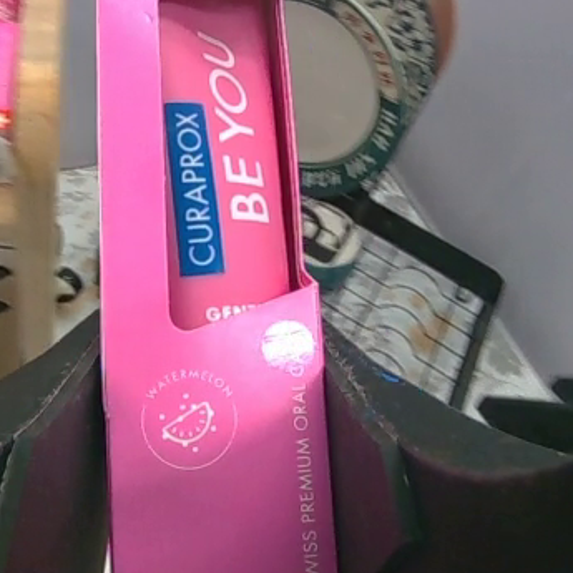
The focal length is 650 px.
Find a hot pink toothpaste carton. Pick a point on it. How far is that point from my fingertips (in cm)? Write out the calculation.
Where the fingertips would meet: pixel (213, 320), depth ≈ 14.9 cm
Hot pink toothpaste carton: pixel (223, 542), depth ≈ 10.1 cm
Forward = object depth − fingertip depth = 10.1 − 14.9 = -4.8 cm
Right of the fingertips ≈ 0.2 cm
Down from the fingertips ≈ 2.9 cm
Straight-line distance = √(forward² + right² + down²) = √((-4.8)² + 0.2² + 2.9²) = 5.6 cm
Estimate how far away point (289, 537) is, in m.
0.102
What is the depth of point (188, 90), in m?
0.121
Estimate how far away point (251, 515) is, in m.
0.102
